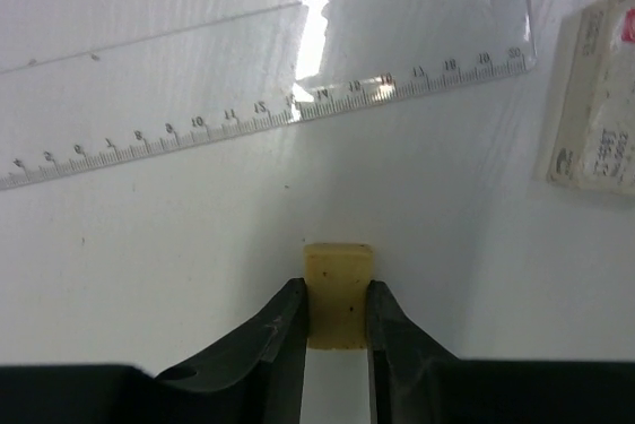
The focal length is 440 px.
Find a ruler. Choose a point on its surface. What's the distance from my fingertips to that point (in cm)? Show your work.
Where the fingertips would meet: pixel (335, 289), depth ≈ 14.9 cm
Ruler: pixel (351, 49), depth ≈ 13.2 cm
Ahead = object depth - fingertip depth = 13.2 - 14.9 = -1.7 cm
Right of the fingertips ≈ 0.5 cm
Down from the fingertips ≈ -7.4 cm
Distance = √(ahead² + right² + down²) = √((-1.7)² + 0.5² + (-7.4)²) = 7.6 cm
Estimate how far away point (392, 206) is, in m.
0.144
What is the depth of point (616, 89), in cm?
12.3
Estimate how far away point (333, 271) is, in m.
0.140
